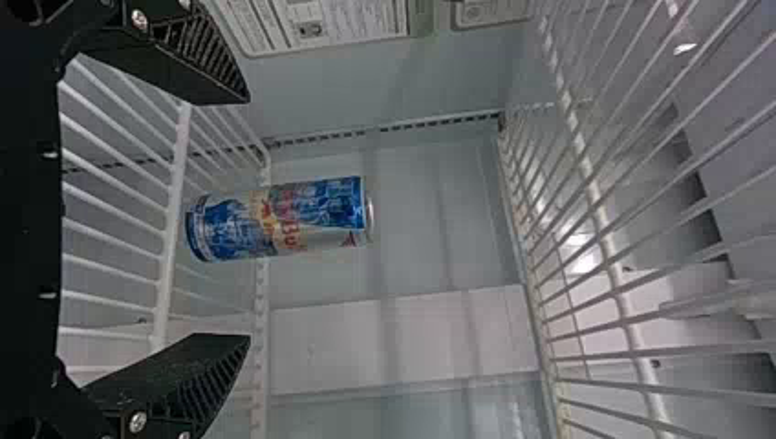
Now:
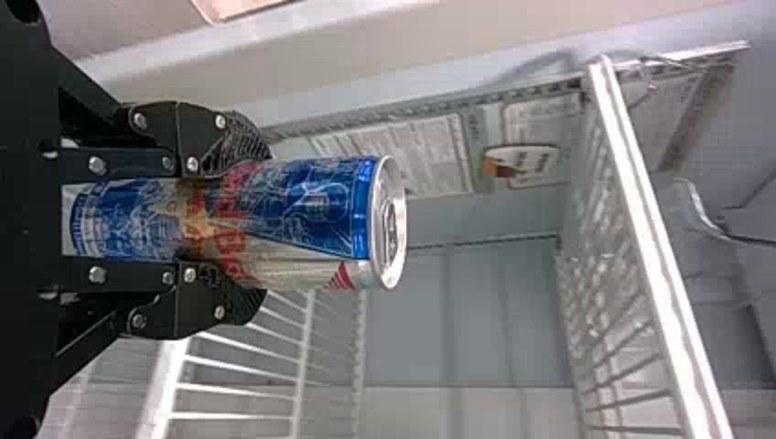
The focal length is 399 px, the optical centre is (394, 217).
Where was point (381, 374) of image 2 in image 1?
[296, 293]
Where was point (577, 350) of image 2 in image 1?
[526, 241]
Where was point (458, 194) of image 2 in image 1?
[387, 38]
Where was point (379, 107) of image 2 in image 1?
out of view
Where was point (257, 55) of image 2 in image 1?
out of view
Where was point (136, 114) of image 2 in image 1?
moved
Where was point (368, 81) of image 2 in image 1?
out of view
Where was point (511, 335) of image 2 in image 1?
[449, 234]
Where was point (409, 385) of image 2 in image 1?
[328, 301]
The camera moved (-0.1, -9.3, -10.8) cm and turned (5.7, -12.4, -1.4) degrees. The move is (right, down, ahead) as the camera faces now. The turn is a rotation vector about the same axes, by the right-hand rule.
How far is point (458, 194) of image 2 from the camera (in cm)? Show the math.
In image 1: (387, 38)
Lens distortion: small
With the camera's turn undone = (387, 38) rotated by (-5.7, 12.4, 1.4) degrees = (477, 82)
Parallax in y = 82 - 194 = -112 px
Pixels from centre = 82 - 217 = -135 px
Depth = (focal length * move down - pixels from centre * move ahead) / parallax = (399 * (-9.3) - (-135) * (-10.8)) / (-112) = (-3710.7 - 1458) / (-112) = -5168.7 / (-112) = 46.1 cm
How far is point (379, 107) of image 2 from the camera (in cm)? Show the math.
In image 1: out of view, so can't triangulate
Estimated depth ≈ 33.2 cm
